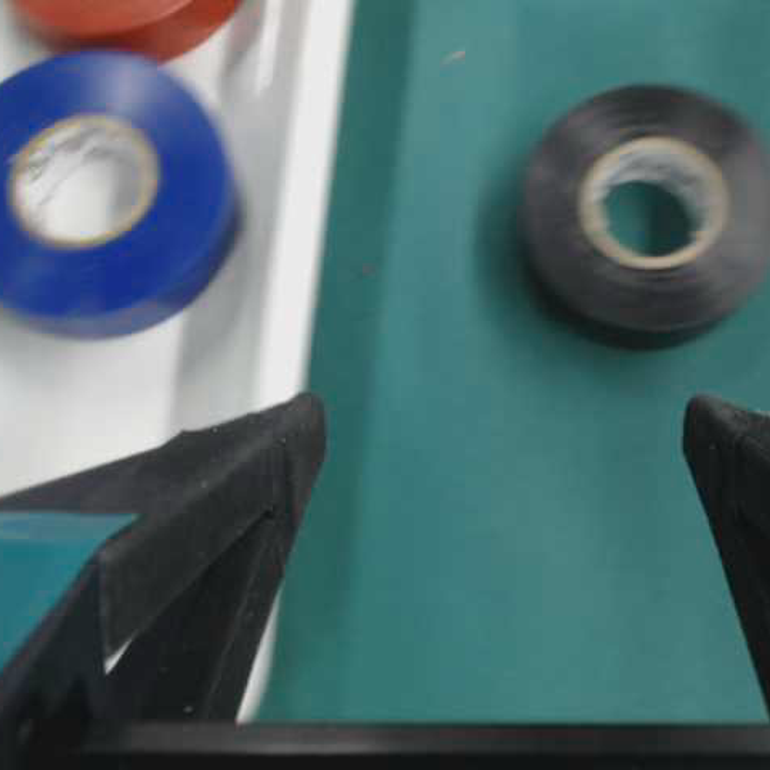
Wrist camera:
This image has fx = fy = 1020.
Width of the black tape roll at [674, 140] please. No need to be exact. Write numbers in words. Seven centimetres.
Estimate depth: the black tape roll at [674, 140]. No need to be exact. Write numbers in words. Twenty-seven centimetres.
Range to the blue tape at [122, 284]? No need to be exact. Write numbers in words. Twenty-six centimetres.
